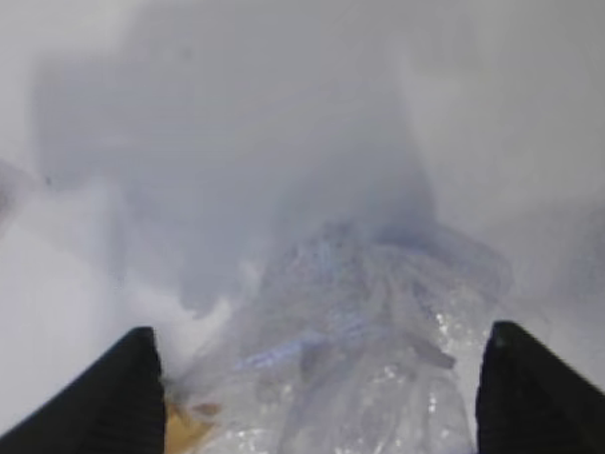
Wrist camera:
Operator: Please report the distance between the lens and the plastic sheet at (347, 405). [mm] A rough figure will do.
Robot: The distance from the camera to the plastic sheet at (347, 405) comes out to 151 mm.
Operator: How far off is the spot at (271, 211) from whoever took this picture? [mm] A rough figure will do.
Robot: The depth at the spot at (271, 211) is 140 mm.
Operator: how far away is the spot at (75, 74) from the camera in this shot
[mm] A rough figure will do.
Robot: The distance from the camera to the spot at (75, 74) comes out to 136 mm.
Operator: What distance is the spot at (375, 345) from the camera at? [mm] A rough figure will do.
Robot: The estimated depth of the spot at (375, 345) from the camera is 146 mm.
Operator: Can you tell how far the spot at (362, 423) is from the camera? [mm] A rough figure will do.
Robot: In camera coordinates, the spot at (362, 423) has a depth of 152 mm.
